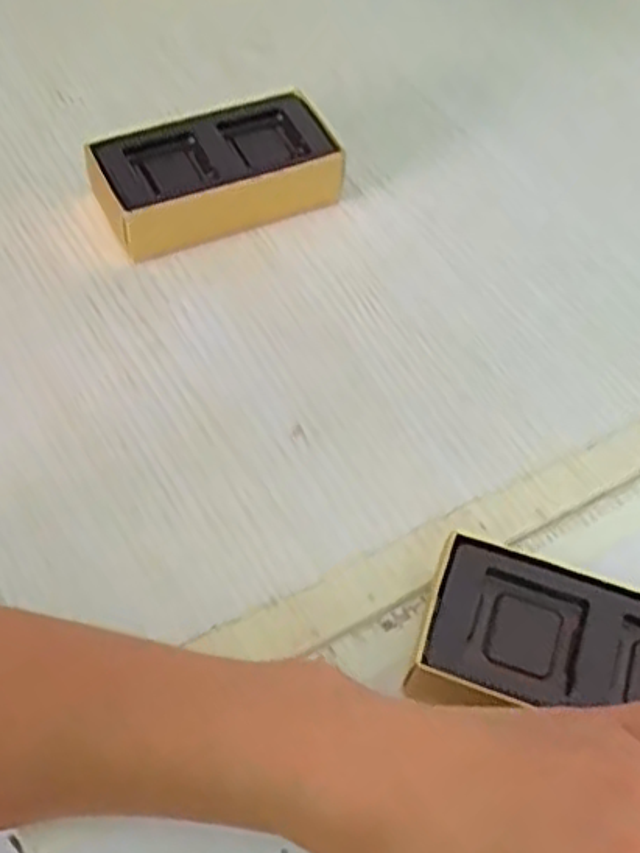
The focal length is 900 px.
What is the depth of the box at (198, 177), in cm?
43.7
